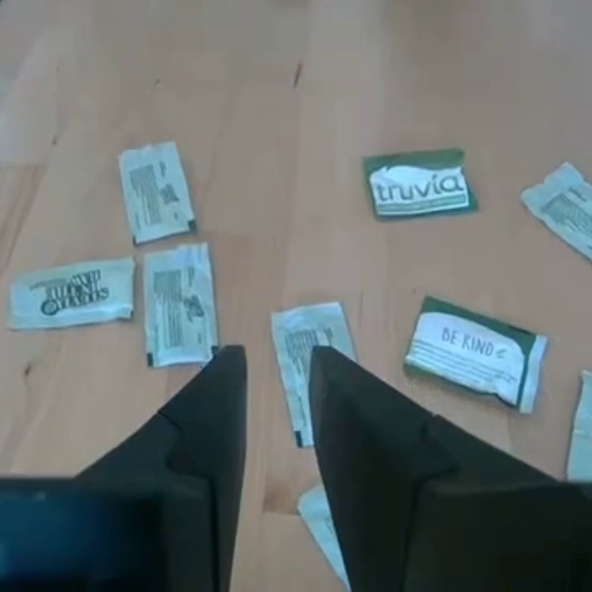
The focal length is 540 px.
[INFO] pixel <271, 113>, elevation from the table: 0.000m
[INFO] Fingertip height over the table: 0.113m
